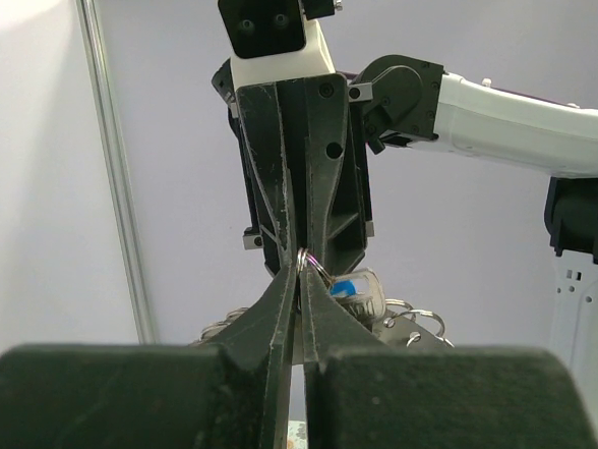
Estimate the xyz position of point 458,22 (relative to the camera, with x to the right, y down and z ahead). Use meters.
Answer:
(0.269, -0.340, 0.656)

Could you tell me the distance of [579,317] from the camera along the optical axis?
0.360m

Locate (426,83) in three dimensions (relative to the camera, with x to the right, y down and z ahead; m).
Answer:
(0.098, -0.108, 0.301)

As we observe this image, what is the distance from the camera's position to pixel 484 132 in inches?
12.62

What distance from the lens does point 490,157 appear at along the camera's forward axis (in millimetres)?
337

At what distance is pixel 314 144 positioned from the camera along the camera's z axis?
0.634ft

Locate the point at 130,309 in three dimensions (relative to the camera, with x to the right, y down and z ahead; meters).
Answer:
(-0.382, 0.192, 0.901)

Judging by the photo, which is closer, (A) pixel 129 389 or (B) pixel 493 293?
(A) pixel 129 389

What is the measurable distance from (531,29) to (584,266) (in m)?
0.459

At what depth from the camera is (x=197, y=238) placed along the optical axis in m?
0.858

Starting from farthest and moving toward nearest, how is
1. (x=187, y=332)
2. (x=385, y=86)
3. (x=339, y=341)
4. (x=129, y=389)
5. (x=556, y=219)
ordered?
(x=187, y=332), (x=556, y=219), (x=385, y=86), (x=339, y=341), (x=129, y=389)

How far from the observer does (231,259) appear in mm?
840

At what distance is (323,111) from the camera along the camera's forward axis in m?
0.197

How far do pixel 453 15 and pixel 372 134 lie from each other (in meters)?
0.505

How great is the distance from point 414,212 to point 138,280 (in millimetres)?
620

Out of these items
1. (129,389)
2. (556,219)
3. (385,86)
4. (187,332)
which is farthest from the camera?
(187,332)

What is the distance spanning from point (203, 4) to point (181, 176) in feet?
1.142

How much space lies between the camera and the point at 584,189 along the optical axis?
360 millimetres

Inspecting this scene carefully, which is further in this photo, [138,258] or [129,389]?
[138,258]

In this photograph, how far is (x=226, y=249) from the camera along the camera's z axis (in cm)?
84.1

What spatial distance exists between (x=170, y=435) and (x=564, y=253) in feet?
1.450

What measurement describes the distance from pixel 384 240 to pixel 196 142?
436mm
